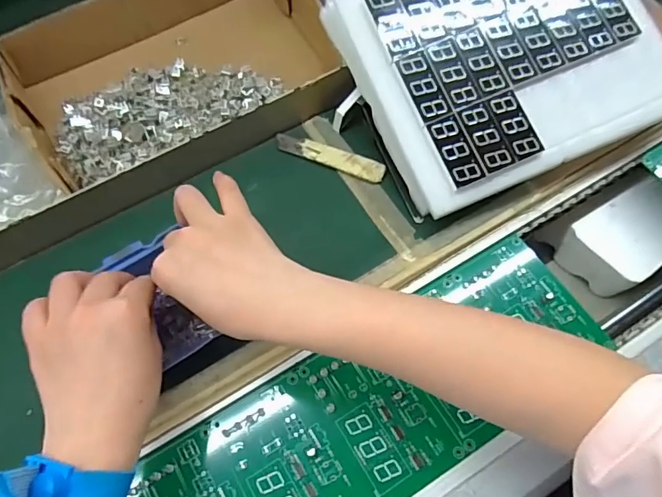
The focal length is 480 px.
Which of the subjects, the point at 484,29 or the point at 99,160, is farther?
the point at 99,160

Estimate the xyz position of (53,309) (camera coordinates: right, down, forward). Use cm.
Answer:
(-17.5, 3.9, 29.9)

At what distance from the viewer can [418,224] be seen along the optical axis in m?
0.42

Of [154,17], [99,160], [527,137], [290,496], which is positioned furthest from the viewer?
[154,17]

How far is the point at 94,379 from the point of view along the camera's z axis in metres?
0.27

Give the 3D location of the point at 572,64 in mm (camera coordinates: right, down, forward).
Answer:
(210, -159, 431)

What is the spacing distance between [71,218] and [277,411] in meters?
0.24

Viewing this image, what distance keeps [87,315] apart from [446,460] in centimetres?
26.7

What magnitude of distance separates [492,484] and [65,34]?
25.81 inches

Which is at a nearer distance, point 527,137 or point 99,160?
point 527,137

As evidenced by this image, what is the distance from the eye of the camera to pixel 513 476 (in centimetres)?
32.9

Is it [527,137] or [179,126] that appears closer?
[527,137]

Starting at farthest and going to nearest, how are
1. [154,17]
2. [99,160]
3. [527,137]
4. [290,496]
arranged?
[154,17], [99,160], [527,137], [290,496]

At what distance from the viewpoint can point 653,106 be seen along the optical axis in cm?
43.0

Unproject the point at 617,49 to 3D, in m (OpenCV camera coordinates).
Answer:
(0.254, -0.175, 0.441)

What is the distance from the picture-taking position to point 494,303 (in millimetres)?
405

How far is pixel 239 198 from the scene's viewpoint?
0.35 metres

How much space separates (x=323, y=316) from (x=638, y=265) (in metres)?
0.36

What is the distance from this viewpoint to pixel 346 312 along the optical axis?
0.28m

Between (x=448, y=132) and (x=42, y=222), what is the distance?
347 mm

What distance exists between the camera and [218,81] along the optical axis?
622mm

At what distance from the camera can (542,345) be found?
26.8 cm

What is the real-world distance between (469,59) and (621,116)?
143mm
